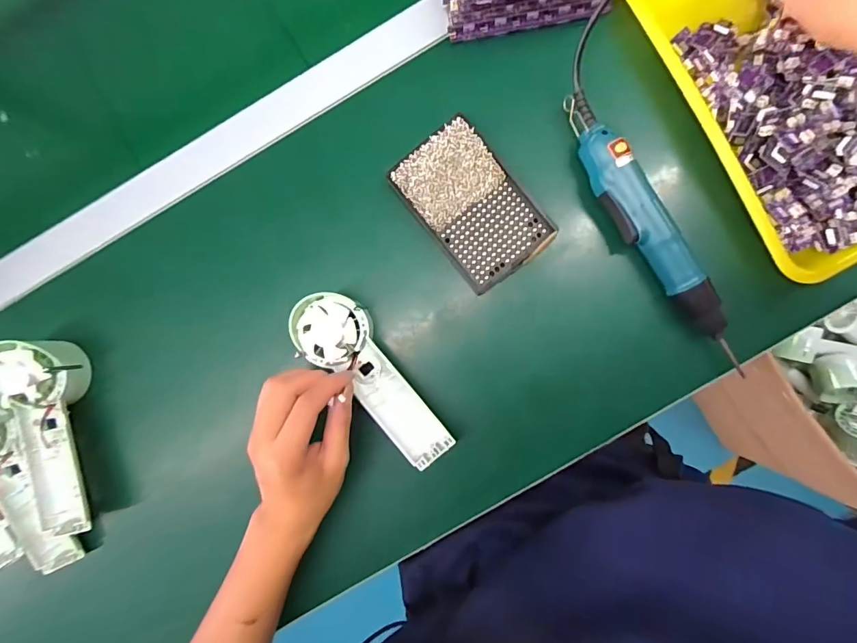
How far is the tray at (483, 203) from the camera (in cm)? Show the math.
Edges: (419, 144), (520, 267)
Real span ≈ 14.2 cm
Span in the image = sqrt((520 - 419)^2 + (267 - 144)^2) = 159 px
Focal length ≈ 440 px
Distance from the camera = focal length * real span / span in the image = 440 * 14.2 / 159 = 39.3 cm
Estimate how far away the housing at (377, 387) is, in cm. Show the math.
Edges: (300, 299), (454, 445)
Real span ≈ 18.5 cm
Span in the image = sqrt((454 - 300)^2 + (445 - 299)^2) = 212 px
Distance from the camera = focal length * real span / span in the image = 440 * 18.5 / 212 = 38.4 cm
